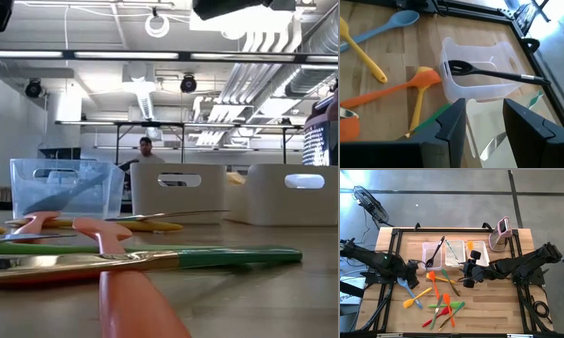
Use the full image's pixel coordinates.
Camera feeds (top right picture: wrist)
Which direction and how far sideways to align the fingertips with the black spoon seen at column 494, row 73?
It's 5 centimetres right.
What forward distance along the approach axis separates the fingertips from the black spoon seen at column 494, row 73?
Roughly 29 centimetres.
